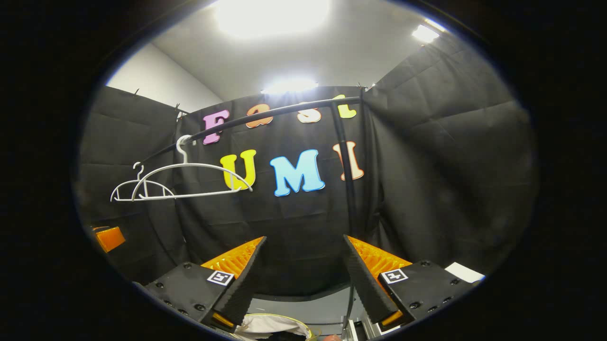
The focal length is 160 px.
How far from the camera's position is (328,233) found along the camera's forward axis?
89.4 centimetres

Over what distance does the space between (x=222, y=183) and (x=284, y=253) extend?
71.6 centimetres

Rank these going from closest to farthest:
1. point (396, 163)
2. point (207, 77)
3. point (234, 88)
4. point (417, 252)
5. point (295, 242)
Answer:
point (417, 252)
point (396, 163)
point (295, 242)
point (207, 77)
point (234, 88)

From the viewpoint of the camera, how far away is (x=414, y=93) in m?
0.51

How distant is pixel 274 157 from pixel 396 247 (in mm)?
1040

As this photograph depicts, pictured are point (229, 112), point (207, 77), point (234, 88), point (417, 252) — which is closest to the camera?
point (417, 252)

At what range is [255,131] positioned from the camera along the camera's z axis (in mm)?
1065

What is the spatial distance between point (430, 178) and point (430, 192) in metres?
0.07

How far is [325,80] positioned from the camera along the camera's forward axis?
2.42 m

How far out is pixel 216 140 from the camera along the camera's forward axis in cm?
106.5

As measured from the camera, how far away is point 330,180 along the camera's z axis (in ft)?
3.13

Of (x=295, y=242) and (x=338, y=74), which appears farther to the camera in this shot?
(x=338, y=74)

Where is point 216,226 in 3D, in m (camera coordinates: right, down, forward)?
(-0.655, 0.438, 0.912)

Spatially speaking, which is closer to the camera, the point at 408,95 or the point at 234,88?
the point at 408,95

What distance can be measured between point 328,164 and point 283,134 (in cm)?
40.2

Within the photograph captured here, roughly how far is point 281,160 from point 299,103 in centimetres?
57.4

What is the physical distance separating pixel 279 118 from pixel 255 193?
65.5cm

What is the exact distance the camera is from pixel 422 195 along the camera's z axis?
0.56m

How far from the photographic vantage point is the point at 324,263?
2.823ft

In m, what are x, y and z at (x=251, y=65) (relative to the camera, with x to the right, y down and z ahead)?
(-0.904, -2.079, 1.773)

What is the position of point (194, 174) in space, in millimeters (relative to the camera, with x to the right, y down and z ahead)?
(-902, 6, 990)

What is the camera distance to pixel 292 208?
93.6cm

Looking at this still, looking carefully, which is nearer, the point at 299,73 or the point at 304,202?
the point at 304,202
